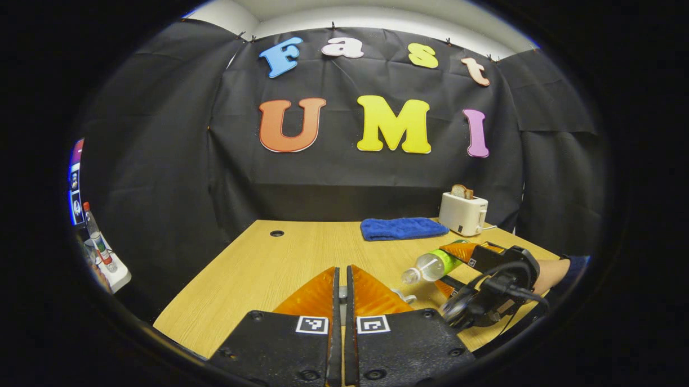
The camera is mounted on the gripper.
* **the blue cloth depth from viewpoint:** 61.8 centimeters
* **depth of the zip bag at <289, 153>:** no zip bag in this image
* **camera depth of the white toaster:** 54.6 centimeters
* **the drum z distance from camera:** not found
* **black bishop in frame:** nope
